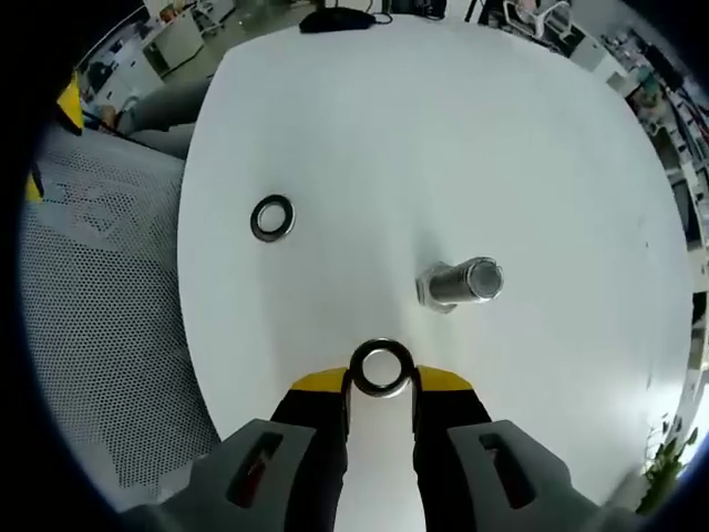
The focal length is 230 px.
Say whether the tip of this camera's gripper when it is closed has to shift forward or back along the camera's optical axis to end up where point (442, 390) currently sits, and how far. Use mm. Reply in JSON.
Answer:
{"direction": "back", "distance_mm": 45}

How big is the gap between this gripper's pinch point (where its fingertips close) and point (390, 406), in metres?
0.04

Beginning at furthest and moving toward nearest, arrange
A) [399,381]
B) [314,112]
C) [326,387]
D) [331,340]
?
1. [314,112]
2. [331,340]
3. [399,381]
4. [326,387]

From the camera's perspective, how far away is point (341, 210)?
0.530 ft

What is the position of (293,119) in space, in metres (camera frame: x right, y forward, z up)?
(-0.074, 0.175, 0.134)

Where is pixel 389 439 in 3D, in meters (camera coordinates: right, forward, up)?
(0.011, 0.136, -0.126)

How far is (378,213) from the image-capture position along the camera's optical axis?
162 mm

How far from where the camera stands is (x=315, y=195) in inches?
6.41

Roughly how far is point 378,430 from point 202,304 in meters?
0.16

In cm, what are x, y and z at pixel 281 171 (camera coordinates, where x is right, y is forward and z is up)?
(-7.3, 16.6, 7.5)

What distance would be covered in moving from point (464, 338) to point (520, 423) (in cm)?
10.7

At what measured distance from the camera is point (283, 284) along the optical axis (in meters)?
0.15

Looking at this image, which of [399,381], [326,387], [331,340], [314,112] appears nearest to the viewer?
[326,387]

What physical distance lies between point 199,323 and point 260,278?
69 mm

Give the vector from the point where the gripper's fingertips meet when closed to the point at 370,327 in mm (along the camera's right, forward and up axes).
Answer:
(-13, 22, 15)

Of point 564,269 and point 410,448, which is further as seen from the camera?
point 564,269

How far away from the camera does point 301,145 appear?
0.557 feet

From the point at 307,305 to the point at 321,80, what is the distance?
0.736 feet

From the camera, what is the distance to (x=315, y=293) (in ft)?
0.50

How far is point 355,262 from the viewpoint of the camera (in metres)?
0.16

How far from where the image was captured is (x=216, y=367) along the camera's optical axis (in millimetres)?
140

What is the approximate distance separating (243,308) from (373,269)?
9.8 centimetres

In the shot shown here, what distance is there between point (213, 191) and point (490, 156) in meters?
0.25

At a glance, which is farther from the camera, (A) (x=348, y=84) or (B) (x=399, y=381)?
(A) (x=348, y=84)

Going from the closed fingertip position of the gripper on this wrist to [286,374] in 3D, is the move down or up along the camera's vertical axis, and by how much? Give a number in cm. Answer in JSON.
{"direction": "down", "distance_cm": 1.9}

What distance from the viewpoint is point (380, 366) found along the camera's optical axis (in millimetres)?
141

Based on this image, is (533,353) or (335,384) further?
(533,353)
